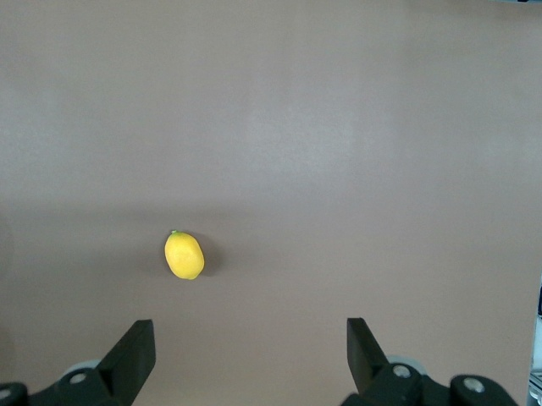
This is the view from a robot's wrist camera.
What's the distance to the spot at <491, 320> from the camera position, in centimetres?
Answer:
Approx. 68.1 centimetres.
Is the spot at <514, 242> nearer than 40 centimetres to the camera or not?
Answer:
Nope.
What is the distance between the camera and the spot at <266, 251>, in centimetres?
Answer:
Approx. 63.0 centimetres.
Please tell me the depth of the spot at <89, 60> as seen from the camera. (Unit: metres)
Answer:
Approx. 0.569 metres.
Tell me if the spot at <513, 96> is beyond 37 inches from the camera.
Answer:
Nope.
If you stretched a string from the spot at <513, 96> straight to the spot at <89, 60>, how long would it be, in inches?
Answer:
Approx. 31.2 inches.
